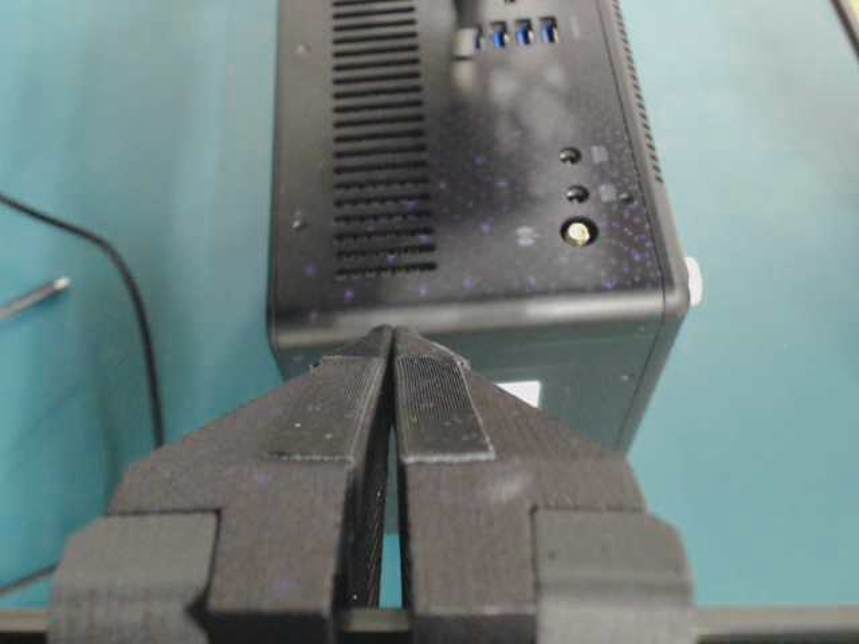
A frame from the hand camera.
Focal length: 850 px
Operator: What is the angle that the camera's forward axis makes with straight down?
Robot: 29 deg.
